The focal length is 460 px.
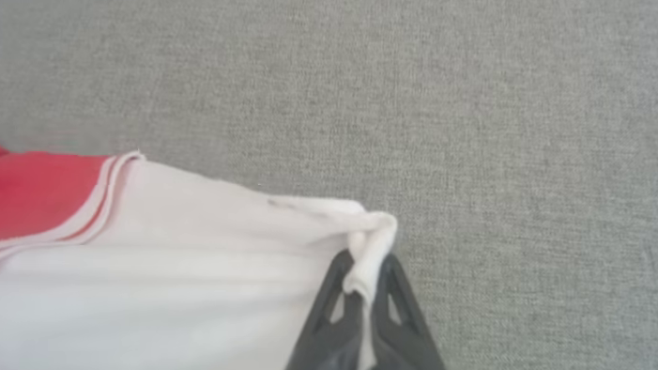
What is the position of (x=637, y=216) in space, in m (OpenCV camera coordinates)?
(0.107, 0.011, 0.154)

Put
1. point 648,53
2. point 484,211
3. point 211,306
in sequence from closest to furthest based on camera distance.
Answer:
point 211,306, point 484,211, point 648,53

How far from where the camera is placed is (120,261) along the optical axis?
149mm

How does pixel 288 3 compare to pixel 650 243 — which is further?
pixel 288 3

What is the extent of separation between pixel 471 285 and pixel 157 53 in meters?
0.161

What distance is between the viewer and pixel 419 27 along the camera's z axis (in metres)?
0.199

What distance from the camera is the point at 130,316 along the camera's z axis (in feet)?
0.464

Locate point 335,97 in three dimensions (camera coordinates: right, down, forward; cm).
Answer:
(0.4, -3.5, 18.6)

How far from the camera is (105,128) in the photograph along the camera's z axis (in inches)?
7.51

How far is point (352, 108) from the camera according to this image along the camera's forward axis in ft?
0.601

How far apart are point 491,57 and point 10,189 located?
7.43 inches

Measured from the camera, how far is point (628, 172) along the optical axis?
161mm

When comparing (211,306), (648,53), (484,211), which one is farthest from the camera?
(648,53)

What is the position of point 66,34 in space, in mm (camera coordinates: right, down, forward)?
(-117, -68, 217)

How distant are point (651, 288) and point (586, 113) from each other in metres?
0.068

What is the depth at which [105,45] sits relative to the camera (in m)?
0.211

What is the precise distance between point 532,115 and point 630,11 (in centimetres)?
7.1

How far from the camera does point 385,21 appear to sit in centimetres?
20.3

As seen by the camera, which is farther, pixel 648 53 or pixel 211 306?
pixel 648 53

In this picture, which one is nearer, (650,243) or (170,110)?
(650,243)

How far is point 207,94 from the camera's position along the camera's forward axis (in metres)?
0.193

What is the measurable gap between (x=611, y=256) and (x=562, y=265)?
0.66 inches

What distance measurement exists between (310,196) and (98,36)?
128mm
